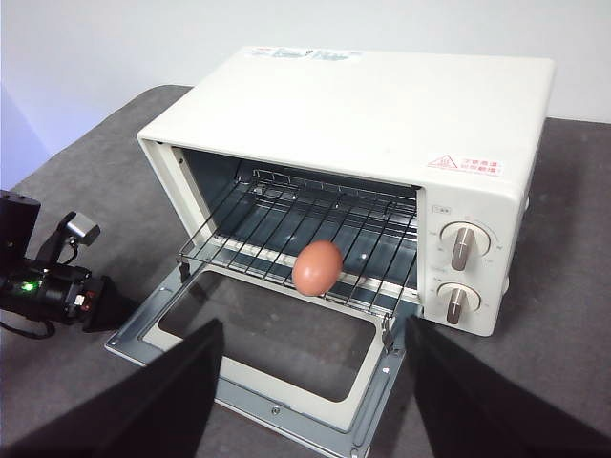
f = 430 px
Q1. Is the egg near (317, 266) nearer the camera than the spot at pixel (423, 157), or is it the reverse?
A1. spot at pixel (423, 157)

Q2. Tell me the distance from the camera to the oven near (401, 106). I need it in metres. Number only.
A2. 0.388

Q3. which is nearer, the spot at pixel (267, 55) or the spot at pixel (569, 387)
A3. spot at pixel (569, 387)

